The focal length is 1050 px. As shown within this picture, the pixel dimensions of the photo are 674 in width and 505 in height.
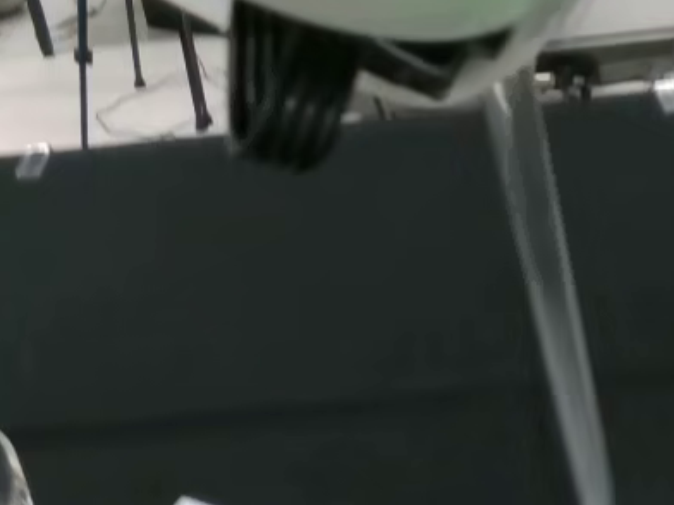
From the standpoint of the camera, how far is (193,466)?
53.4 centimetres

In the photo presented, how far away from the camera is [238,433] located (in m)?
0.550

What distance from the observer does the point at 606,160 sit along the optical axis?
74.9cm

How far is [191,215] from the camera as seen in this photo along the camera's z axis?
2.456 ft

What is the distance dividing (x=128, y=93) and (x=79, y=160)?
209.9cm

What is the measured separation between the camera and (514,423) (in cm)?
53.1

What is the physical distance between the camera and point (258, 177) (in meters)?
0.782

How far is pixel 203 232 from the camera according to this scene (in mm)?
726

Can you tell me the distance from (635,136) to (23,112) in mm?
2338

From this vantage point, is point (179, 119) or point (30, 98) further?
point (30, 98)

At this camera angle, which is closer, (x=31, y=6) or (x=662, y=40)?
(x=662, y=40)

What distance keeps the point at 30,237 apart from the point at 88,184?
0.077m

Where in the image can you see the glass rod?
(551, 311)

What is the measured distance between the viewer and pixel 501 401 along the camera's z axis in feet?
1.794

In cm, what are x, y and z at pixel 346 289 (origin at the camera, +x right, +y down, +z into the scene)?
(0.6, 2.3, 64.9)

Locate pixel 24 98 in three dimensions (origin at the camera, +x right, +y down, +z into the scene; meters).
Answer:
(-0.841, -0.417, 2.922)

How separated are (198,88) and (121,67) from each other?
506mm

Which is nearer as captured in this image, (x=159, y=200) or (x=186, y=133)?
(x=159, y=200)
